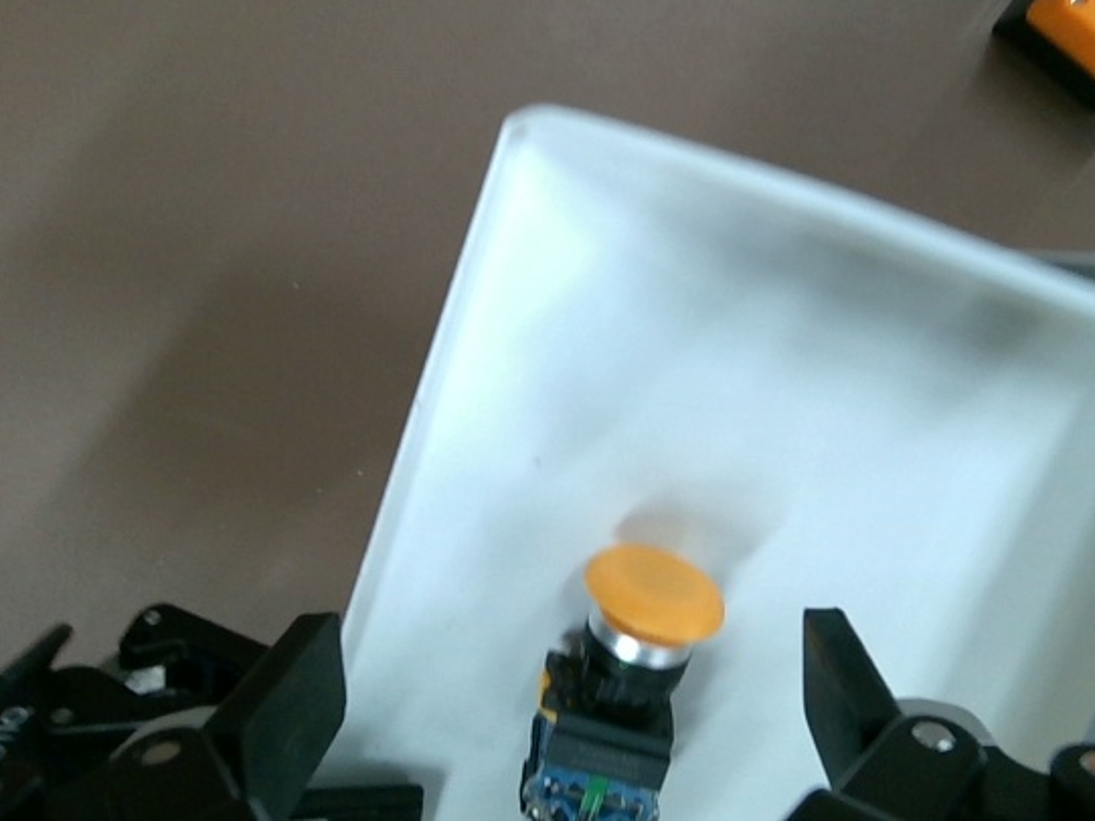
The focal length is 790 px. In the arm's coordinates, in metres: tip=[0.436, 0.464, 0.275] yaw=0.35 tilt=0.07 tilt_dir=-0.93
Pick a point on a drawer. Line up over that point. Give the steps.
Drawer: at (581, 358)
Spot straight below the gripper: (579, 511)
Offset right in the image: about 0.002 m
Offset up in the image: about 0.044 m
Image right, in the arm's axes = (cos(yaw), sin(yaw)) = (cos(0.35), sin(0.35)) = (0.939, 0.343)
Image up, in the arm's axes = (-sin(yaw), cos(yaw)) = (-0.343, 0.939)
Move = offset right * image right + offset up * image up = 0.002 * (0.939, 0.343) + 0.044 * (-0.343, 0.939) = (-0.013, 0.042) m
Target = tip + move = (0.436, 0.464) + (-0.013, 0.042) = (0.423, 0.506) m
Length of the move = sqrt((-0.013)^2 + 0.042^2) = 0.044 m
Lined up to begin with (within 0.02 m)? 0.044 >= 0.02, so no
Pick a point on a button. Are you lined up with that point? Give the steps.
Button: at (650, 601)
Spot straight below the gripper: (579, 511)
Offset right in the image: about 0.018 m
Offset up in the image: about -0.011 m
Image right, in the arm's axes = (cos(yaw), sin(yaw)) = (cos(0.35), sin(0.35)) = (0.939, 0.343)
Image up, in the arm's axes = (-sin(yaw), cos(yaw)) = (-0.343, 0.939)
Move = offset right * image right + offset up * image up = 0.018 * (0.939, 0.343) + (-0.011) * (-0.343, 0.939) = (0.021, -0.004) m
Target = tip + move = (0.436, 0.464) + (0.021, -0.004) = (0.457, 0.460) m
Length of the move = sqrt(0.021^2 + (-0.004)^2) = 0.021 m
Lined up (within 0.02 m)? 0.021 >= 0.02, so no
